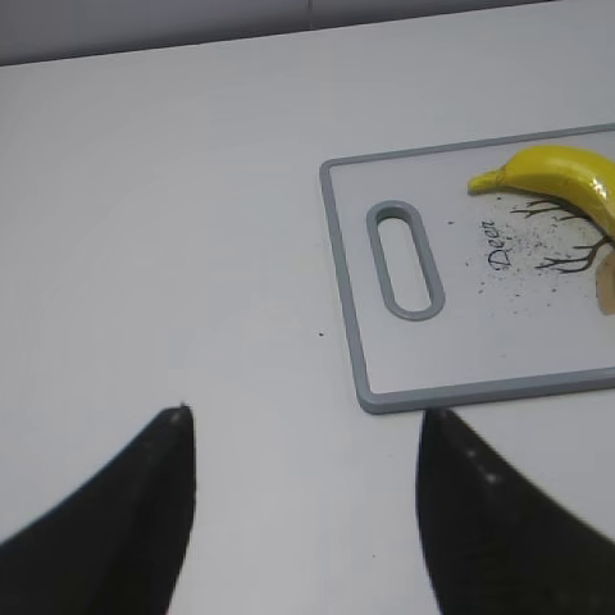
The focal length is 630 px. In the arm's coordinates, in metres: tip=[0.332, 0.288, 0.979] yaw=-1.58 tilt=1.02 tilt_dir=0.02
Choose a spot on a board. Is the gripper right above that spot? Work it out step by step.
Board: at (393, 372)
Spot straight below the gripper: below the picture
Gap right in the picture ~ 0.048 m
Gap up in the picture ~ 0.147 m
Picture right, in the arm's axes = (cos(yaw), sin(yaw)) = (cos(-1.58), sin(-1.58)) = (-0.009, -1.000)
Picture up, in the arm's axes = (-sin(yaw), cos(yaw)) = (1.000, -0.009)
Move = gap right * picture right + gap up * picture up = 0.048 * (-0.009, -1.000) + 0.147 * (1.000, -0.009) = (0.147, -0.049) m
Goal = tip + move = (0.332, 0.288) + (0.147, -0.049) = (0.479, 0.239) m
Length of the move = sqrt(0.147**2 + (-0.049)**2) = 0.155 m
Lined up (within 0.02 m)? 0.155 >= 0.02, so no
